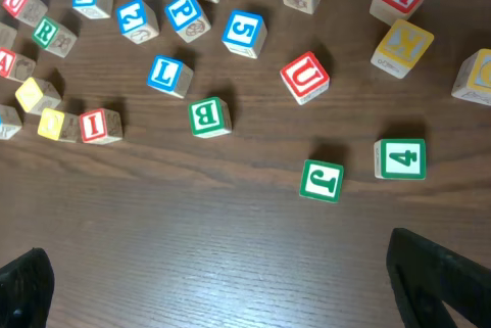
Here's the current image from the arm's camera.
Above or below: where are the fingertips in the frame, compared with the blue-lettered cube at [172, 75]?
In the frame, the fingertips are below the blue-lettered cube at [172, 75].

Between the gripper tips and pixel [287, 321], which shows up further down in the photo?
In the photo, pixel [287, 321] appears further down.

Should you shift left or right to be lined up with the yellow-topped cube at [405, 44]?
I'd say right.

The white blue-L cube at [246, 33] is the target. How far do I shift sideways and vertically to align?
About 3.2 centimetres right and 4.0 centimetres up.

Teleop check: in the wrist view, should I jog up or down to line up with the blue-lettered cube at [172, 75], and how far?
Go 0.2 centimetres up.

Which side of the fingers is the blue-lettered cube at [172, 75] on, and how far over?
About 3.5 centimetres left.

